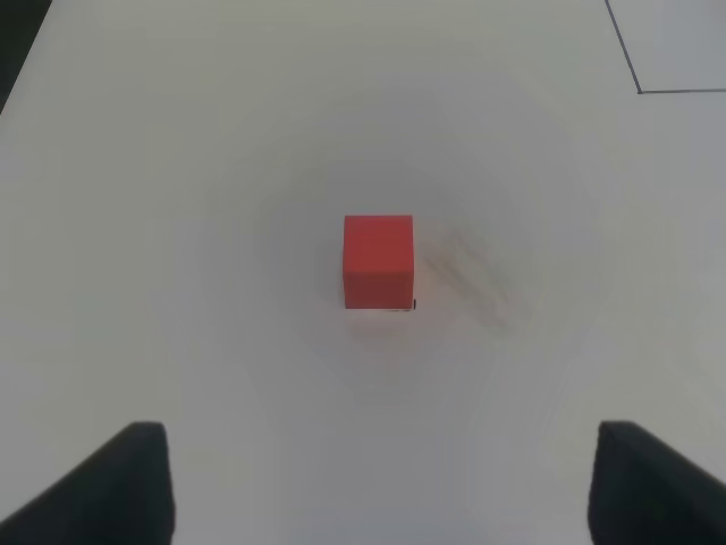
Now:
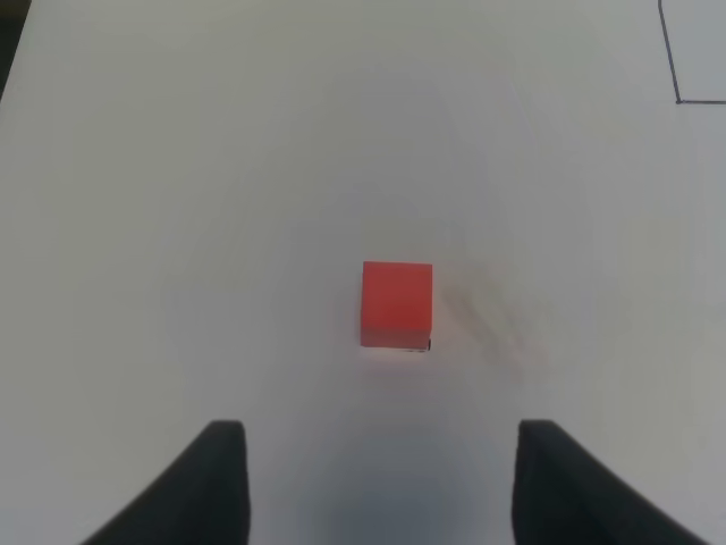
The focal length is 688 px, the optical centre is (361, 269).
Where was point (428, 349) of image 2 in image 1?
[412, 308]
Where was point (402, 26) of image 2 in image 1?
[376, 46]
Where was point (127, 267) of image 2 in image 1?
[108, 249]
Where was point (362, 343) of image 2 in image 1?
[344, 304]
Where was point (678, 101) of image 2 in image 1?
[639, 92]
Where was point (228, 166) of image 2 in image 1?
[211, 160]
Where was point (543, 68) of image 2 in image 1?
[510, 72]
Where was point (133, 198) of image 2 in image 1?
[117, 190]
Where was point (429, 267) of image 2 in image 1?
[409, 218]
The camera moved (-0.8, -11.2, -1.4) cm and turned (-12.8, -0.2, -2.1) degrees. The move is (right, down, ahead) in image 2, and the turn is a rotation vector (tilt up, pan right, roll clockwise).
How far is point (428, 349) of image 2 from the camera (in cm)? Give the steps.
In image 1: (412, 308)
Lens distortion: small
Corrected for the turn = (412, 308) rotated by (12.8, 0.2, 2.1) degrees = (416, 155)
Parallax in y = 155 - 349 = -194 px
Pixels from centre = 155 - 269 = -114 px
Depth = (focal length * move down - pixels from centre * move ahead) / parallax = (688 * (-11.2) - (-114) * (-1.4)) / (-194) = (-7705.6 - 159.6) / (-194) = -7865.2 / (-194) = 40.5 cm
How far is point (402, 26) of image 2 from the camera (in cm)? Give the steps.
In image 1: (376, 46)
Lens distortion: small
Corrected for the turn = (376, 46) rotated by (12.8, 0.2, 2.1) degrees = (392, -140)
Parallax in y = -140 - 26 = -166 px
Pixels from centre = -140 - 269 = -409 px
Depth = (focal length * move down - pixels from centre * move ahead) / parallax = (688 * (-11.2) - (-409) * (-1.4)) / (-166) = (-7705.6 - 572.6) / (-166) = -8278.2 / (-166) = 49.9 cm
